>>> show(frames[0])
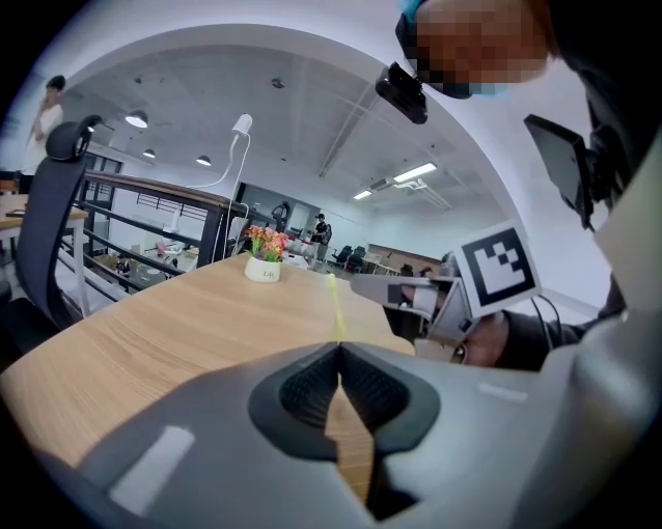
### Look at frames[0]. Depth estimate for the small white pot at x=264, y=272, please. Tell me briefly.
Looks like 0.52m.

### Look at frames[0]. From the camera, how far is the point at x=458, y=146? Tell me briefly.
That's 1.81m.

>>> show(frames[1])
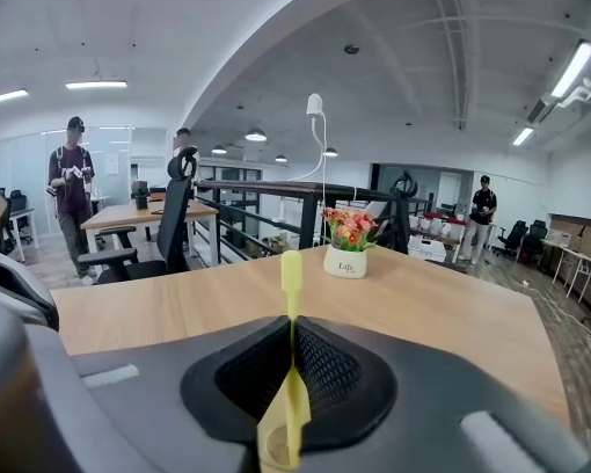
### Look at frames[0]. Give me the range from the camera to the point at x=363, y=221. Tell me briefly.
The depth is 5.60m.

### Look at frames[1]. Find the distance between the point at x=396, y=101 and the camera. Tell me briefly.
Its depth is about 3.23m.

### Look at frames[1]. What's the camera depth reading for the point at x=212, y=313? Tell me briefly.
That's 0.30m.

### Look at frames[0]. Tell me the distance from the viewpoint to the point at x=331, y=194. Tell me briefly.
Roughly 5.32m from the viewpoint.

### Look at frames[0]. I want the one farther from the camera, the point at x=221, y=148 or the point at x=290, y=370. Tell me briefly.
My answer is the point at x=221, y=148.

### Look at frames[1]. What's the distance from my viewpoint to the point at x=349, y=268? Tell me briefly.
Somewhere near 0.46m.

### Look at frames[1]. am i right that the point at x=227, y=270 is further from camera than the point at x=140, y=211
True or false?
False

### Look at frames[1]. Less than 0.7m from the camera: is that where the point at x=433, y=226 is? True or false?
False

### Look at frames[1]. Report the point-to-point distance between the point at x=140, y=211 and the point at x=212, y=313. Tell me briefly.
About 1.38m.

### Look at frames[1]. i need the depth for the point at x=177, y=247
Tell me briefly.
I'd estimate 0.78m.

